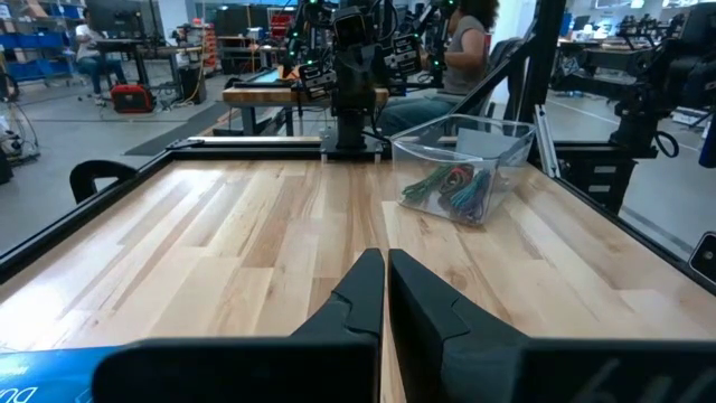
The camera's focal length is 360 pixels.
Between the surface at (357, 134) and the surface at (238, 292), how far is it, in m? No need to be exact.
Just about 0.45 meters.
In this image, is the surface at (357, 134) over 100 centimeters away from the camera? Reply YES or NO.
NO
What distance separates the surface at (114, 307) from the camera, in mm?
336 millimeters.
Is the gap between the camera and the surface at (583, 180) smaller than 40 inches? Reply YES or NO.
YES
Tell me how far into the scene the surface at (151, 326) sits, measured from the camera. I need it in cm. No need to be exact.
Roughly 32 centimeters from the viewpoint.
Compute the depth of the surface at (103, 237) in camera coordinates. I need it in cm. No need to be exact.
It's roughly 46 centimeters from the lens.
